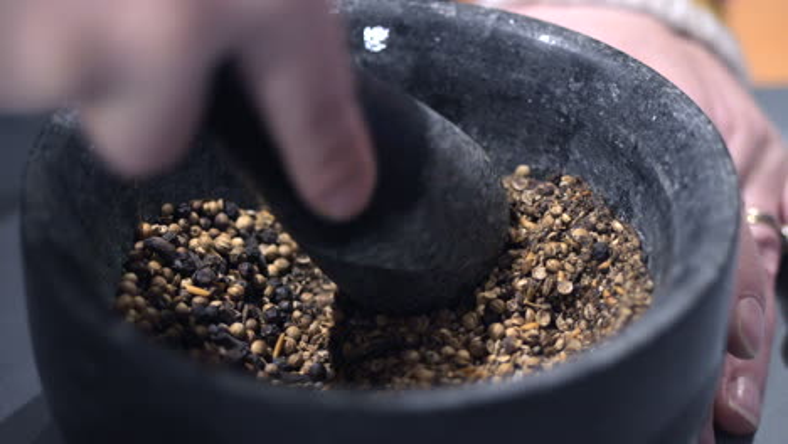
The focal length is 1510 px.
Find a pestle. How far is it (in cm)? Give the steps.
Location: (404, 209)
Edges: (209, 105), (495, 259)
Apparent size = sqrt((495 - 209)**2 + (259 - 105)**2) = 325 px
True size ~ 6.8 cm
Distance from the camera = focal length * true size / apparent size = 1510 * 6.8 / 325 = 31.6 cm
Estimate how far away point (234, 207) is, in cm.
36.7
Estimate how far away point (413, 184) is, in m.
0.31
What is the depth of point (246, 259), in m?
0.36
